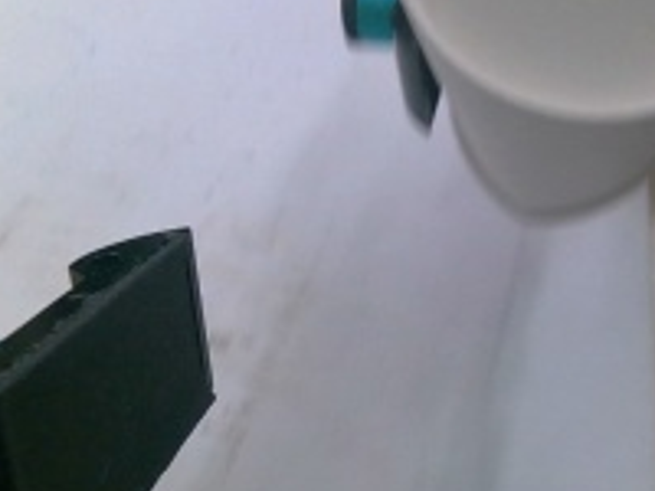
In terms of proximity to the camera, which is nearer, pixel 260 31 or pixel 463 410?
pixel 463 410

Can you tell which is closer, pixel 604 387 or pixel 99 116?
pixel 604 387

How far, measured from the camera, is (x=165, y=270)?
9.2 centimetres

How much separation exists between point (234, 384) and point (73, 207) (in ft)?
0.38

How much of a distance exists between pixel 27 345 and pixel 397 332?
20.7 cm

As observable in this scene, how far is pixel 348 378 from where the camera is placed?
0.26 meters

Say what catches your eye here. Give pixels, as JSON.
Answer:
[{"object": "cup", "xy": [600, 4]}]

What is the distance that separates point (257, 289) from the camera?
28.7 cm

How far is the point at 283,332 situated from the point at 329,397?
34 millimetres

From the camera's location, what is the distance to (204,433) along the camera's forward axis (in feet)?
0.79

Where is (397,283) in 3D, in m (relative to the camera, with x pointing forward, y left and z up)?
(0.290, -0.029, -0.015)

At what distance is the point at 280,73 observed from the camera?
0.41 metres

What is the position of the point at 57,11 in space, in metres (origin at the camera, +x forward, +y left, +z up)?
(0.443, 0.149, 0.133)

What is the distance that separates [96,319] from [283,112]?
1.008 ft

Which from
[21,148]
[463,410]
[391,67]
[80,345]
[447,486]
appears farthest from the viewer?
[391,67]

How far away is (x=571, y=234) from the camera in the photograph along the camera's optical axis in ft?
1.03

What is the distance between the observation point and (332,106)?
15.11 inches

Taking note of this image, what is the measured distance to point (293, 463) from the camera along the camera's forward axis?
0.761 ft
